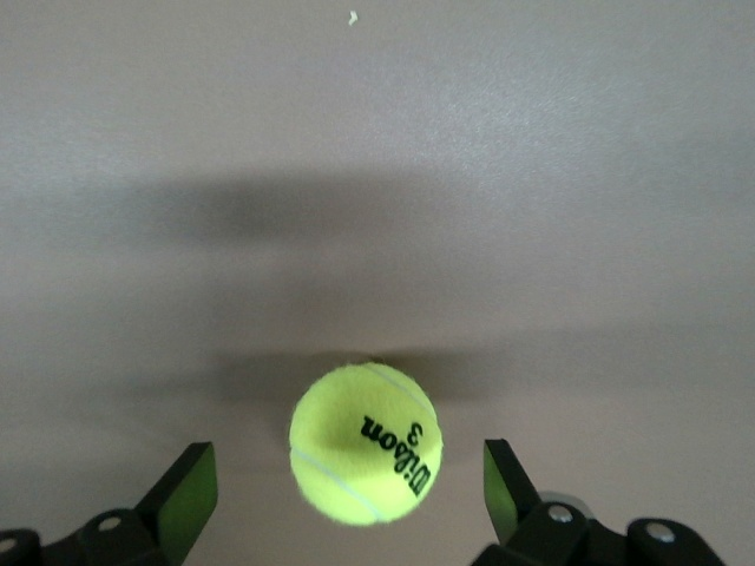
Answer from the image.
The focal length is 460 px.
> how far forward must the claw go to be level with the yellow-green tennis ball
About 1.5 cm.
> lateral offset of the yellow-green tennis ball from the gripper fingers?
Right 0.5 cm.
